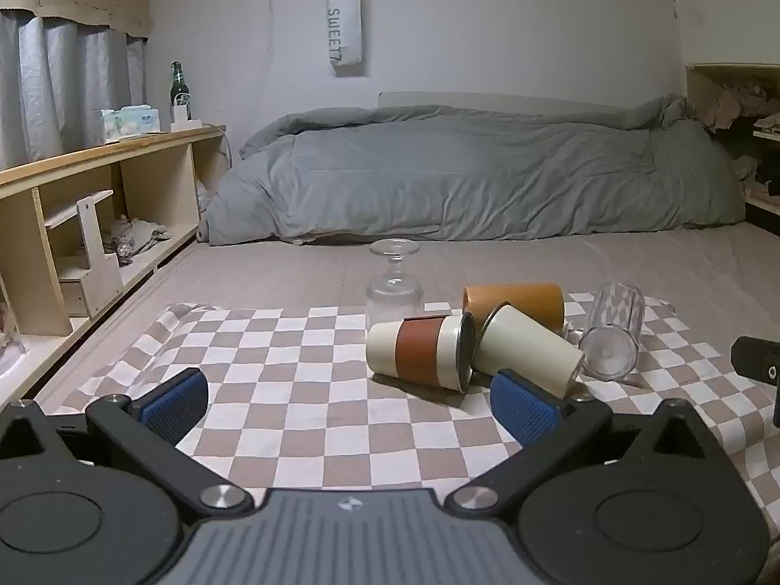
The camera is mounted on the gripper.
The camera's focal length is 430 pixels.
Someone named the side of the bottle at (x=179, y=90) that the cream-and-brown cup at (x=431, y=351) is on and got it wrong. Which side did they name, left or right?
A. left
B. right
A

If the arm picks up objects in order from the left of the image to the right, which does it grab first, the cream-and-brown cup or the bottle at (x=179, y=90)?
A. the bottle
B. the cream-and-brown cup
A

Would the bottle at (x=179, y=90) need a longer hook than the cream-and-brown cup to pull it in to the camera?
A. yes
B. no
A

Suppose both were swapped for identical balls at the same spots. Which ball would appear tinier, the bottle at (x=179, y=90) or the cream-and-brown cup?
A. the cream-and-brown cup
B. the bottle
B

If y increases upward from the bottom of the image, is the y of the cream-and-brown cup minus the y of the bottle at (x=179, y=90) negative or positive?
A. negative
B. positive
A

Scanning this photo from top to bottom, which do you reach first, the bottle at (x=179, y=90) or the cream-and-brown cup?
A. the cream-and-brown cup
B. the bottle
B

